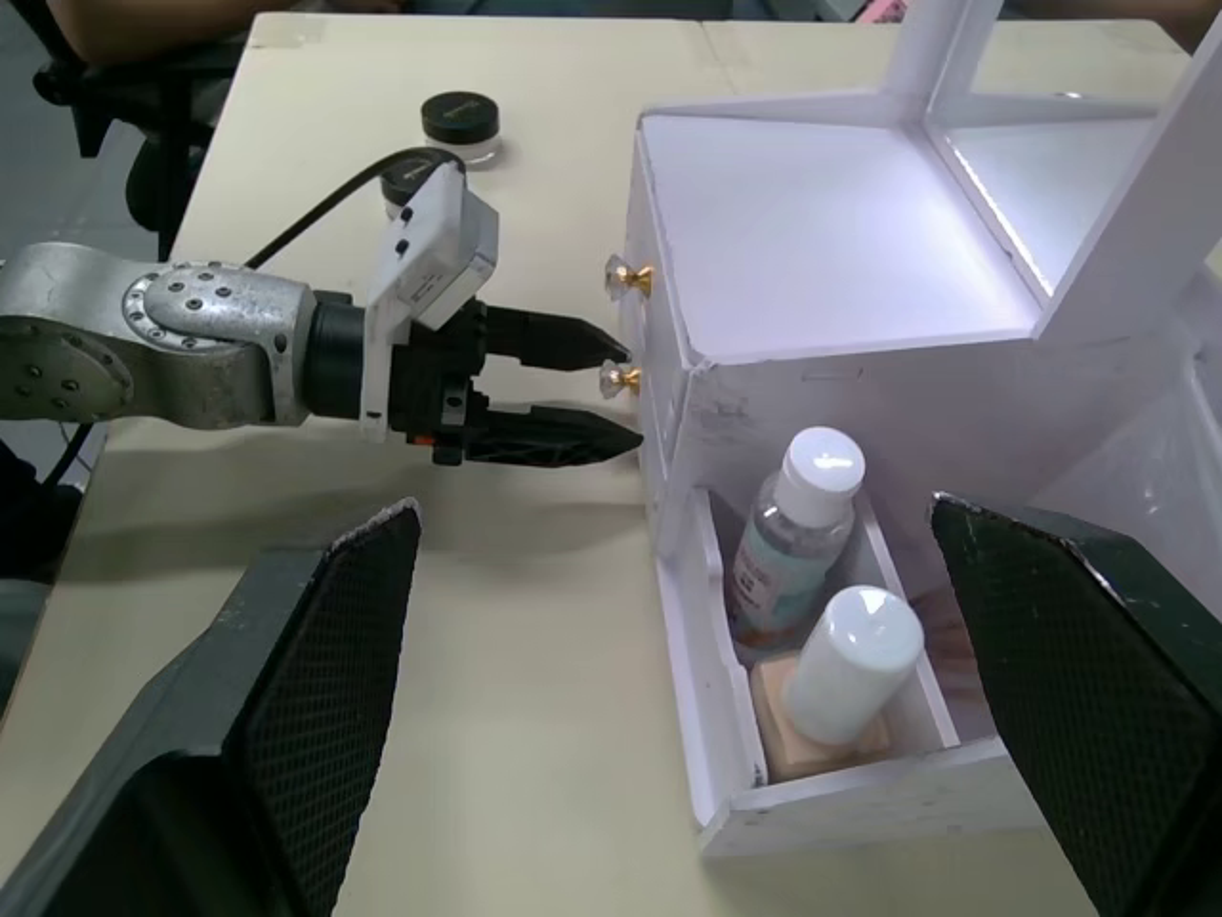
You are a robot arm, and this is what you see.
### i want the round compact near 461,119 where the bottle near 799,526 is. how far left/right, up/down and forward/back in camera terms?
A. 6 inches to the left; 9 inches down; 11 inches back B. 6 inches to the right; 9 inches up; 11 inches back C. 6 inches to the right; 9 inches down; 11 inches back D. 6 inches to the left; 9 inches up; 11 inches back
C. 6 inches to the right; 9 inches down; 11 inches back

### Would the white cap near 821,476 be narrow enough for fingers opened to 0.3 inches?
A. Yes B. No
B. No

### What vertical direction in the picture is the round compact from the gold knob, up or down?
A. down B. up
B. up

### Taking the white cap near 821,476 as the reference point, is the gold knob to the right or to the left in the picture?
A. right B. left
B. left

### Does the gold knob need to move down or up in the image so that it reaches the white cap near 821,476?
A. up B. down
B. down

